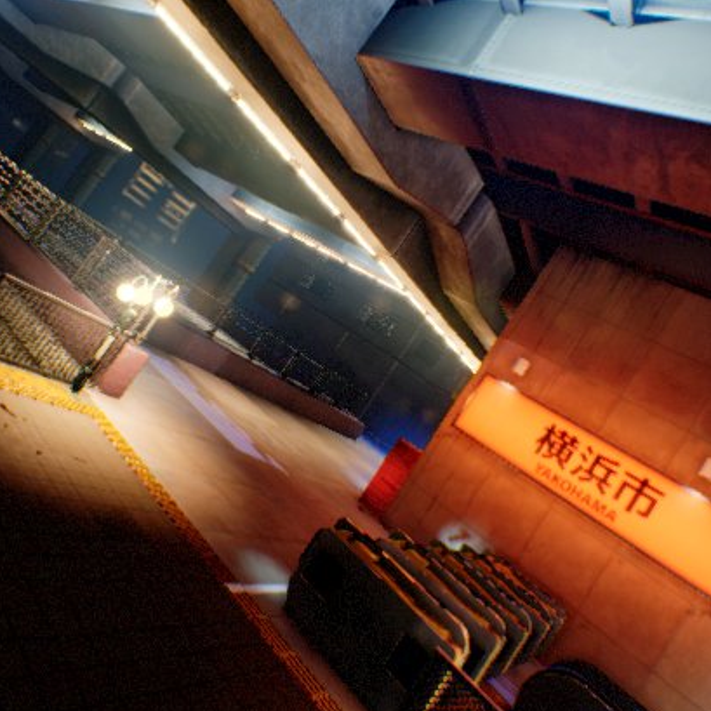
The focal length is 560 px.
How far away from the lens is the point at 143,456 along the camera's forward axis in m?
8.20

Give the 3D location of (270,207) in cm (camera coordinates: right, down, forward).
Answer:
(-536, -928, 3368)

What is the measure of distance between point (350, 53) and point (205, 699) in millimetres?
9790

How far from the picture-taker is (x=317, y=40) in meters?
9.12

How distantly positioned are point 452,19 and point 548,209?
781cm

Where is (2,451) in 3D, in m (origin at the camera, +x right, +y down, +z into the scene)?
(-3.71, 0.98, 5.77)

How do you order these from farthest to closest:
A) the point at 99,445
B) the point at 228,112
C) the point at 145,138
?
the point at 145,138 → the point at 228,112 → the point at 99,445

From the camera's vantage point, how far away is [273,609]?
6.69 m

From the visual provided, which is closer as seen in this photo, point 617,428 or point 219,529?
point 219,529

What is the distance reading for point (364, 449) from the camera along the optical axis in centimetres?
2758

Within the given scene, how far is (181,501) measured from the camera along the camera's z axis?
25.2ft

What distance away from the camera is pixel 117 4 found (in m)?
15.4

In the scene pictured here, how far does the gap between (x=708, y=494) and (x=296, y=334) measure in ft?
149

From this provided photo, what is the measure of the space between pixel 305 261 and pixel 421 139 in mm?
40267

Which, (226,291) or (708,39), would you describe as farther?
(226,291)

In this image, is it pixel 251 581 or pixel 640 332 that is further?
pixel 640 332

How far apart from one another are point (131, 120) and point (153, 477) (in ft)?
91.5

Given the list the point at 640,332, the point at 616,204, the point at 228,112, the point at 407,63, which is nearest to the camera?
the point at 407,63

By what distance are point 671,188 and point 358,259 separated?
21737 mm

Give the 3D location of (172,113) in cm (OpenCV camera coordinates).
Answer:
(-1042, -1379, 2997)

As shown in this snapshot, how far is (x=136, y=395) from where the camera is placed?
10.7 meters

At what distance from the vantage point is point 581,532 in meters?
12.9

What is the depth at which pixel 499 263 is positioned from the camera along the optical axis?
18186 mm
